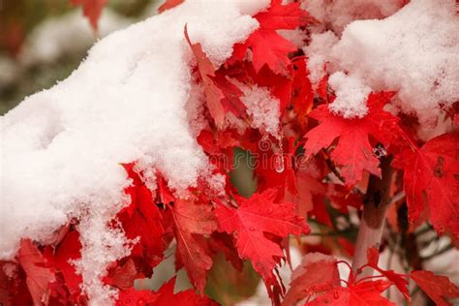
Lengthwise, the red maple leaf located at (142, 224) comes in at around 8.6 cm.
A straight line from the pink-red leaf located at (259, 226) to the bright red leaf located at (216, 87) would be 11.6 cm long.
